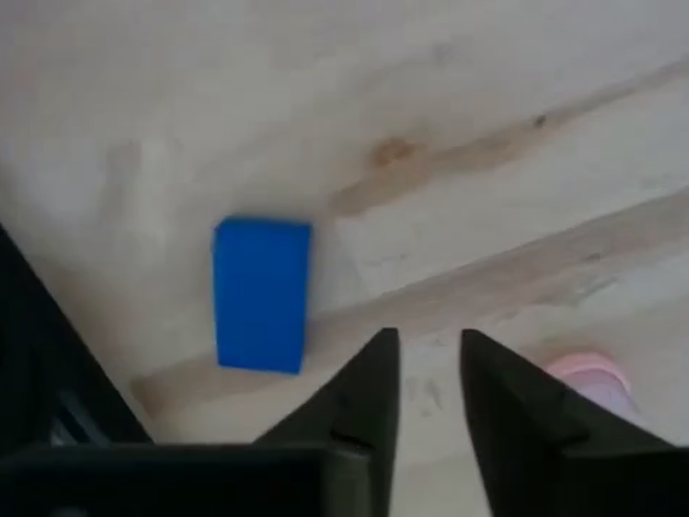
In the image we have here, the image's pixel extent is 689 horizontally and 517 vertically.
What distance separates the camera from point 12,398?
0.183 meters

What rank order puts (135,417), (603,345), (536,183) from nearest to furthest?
(536,183) → (603,345) → (135,417)

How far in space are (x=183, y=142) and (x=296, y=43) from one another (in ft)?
0.188

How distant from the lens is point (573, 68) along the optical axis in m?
0.158

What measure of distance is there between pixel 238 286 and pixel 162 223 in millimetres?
42

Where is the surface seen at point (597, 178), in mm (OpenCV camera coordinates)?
(97, -31, 169)

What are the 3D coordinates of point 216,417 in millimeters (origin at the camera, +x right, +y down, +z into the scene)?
(-61, 76, 228)

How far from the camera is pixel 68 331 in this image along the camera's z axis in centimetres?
20.7

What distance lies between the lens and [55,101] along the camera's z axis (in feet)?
0.601

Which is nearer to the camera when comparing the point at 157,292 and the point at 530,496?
the point at 530,496

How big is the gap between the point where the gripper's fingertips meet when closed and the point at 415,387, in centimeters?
11.0

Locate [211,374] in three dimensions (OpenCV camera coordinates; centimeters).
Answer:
(-6.1, 5.3, 22.0)

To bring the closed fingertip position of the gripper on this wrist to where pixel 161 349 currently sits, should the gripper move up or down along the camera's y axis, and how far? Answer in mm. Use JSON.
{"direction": "down", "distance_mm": 21}

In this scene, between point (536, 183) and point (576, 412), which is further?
point (536, 183)

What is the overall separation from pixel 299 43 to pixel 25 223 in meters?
0.135

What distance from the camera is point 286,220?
189mm

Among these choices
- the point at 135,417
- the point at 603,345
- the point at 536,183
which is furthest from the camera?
the point at 135,417

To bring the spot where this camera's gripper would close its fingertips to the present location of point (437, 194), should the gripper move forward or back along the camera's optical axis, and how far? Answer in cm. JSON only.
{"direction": "forward", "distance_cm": 7.1}

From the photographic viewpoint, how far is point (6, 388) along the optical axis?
0.183 meters

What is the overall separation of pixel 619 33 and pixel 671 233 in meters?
0.079

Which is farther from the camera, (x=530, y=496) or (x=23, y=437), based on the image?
(x=23, y=437)

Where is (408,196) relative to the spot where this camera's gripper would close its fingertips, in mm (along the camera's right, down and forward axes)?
(5, -45, 72)

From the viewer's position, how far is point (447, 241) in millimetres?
185

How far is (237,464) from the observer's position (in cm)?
3.6

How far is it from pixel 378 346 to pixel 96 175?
151 mm

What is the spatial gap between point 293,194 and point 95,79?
0.270ft

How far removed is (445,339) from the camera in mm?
201
